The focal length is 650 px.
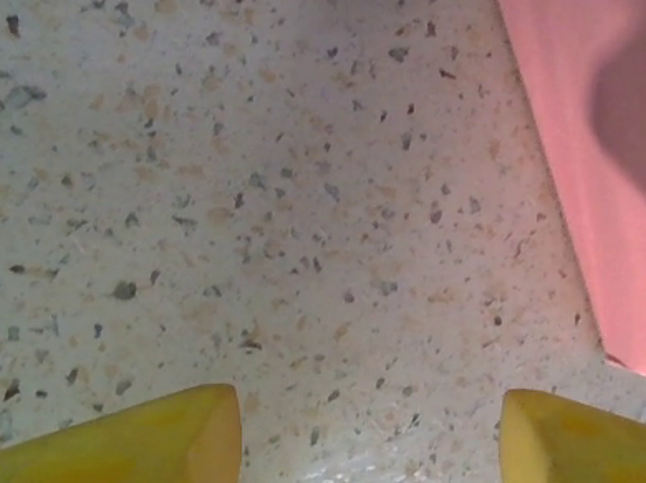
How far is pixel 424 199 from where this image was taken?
134 millimetres

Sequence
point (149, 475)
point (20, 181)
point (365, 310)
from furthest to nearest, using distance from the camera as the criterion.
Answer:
1. point (365, 310)
2. point (20, 181)
3. point (149, 475)

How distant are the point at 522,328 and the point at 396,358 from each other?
31mm

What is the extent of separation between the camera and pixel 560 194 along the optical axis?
0.143 meters

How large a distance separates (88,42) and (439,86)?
0.070 metres

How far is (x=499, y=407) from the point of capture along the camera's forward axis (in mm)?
140

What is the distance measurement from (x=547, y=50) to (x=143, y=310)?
94 mm

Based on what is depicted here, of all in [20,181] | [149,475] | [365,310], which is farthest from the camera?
[365,310]

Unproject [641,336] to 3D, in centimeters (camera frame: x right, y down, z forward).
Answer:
(6.9, 2.1, 13.7)

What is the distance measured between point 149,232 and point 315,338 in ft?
0.121

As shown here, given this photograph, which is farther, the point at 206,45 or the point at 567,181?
the point at 567,181

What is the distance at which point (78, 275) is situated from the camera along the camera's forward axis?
0.366 ft

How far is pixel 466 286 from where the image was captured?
137mm

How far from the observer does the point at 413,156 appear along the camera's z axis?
5.23 inches

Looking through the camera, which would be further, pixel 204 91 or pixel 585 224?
pixel 585 224

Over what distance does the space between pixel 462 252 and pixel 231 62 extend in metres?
0.062

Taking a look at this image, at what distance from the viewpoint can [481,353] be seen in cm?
13.8

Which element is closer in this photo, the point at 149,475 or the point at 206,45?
the point at 149,475

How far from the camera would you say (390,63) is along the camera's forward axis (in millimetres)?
131

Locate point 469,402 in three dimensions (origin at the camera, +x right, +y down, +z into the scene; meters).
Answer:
(0.031, 0.034, 0.138)

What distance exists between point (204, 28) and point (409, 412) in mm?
85

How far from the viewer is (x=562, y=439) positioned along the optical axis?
0.074 m

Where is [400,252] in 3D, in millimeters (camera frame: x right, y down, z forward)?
(16, 2, 132)
